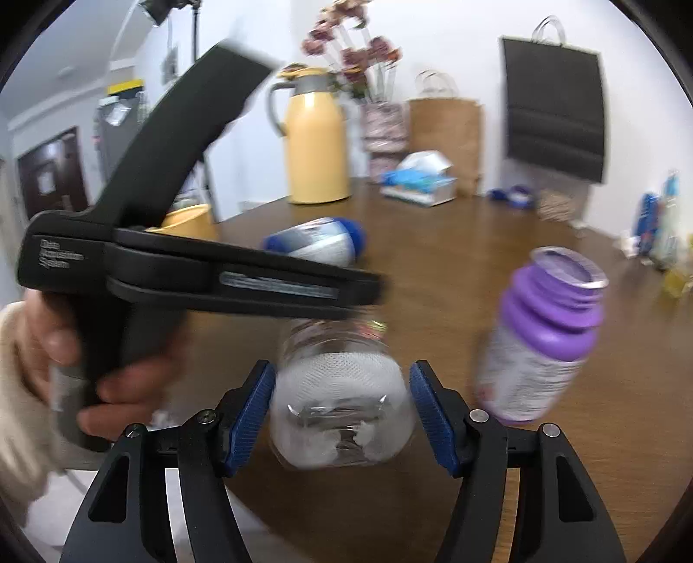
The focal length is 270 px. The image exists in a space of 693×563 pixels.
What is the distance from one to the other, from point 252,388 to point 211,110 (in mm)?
101

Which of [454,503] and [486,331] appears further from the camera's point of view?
[486,331]

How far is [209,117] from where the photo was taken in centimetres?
6.6

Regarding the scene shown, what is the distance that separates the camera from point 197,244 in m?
0.063

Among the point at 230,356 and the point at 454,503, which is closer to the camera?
the point at 454,503

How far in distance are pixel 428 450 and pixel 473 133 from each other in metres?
0.688

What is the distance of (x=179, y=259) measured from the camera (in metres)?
0.060

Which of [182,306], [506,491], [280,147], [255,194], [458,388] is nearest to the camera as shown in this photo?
[182,306]

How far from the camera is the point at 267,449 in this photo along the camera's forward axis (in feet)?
0.440

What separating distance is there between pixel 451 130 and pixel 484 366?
25.42 inches

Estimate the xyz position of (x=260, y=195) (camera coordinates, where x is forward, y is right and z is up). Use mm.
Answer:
(1217, -410, 491)

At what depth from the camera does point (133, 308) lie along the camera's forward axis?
0.065m

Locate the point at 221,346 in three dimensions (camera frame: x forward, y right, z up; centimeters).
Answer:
(20.8, -10.4, -4.5)

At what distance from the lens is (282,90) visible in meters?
0.820

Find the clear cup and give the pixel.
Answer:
[343, 391]

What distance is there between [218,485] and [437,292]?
9.75 inches

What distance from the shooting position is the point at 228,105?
0.069 metres

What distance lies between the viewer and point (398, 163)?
26.47 inches
